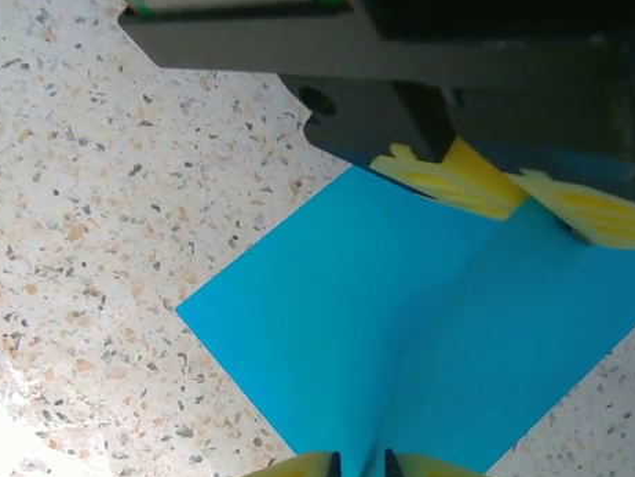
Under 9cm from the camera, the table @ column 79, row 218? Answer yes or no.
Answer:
No.
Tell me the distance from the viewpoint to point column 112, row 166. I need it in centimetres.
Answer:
Roughly 16cm.
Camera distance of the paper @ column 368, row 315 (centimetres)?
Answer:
Roughly 16cm.
